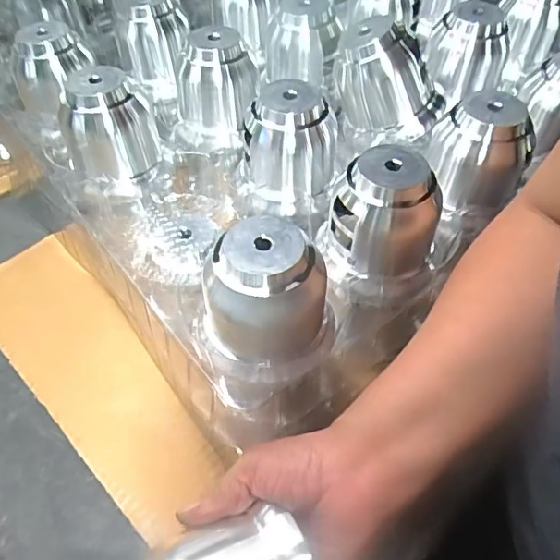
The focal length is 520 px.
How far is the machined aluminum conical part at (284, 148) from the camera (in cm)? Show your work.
Opposite edges: (289, 79), (289, 203)
Real span ≈ 9.6 cm
Apparent span = 203 - 79 = 124 px
Depth = focal length * real span / apparent span = 520 * 9.6 / 124 = 40.3 cm
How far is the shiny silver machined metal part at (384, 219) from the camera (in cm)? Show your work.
Opposite edges: (385, 144), (385, 278)
Real span ≈ 9.1 cm
Apparent span = 278 - 144 = 134 px
Depth = focal length * real span / apparent span = 520 * 9.1 / 134 = 35.3 cm
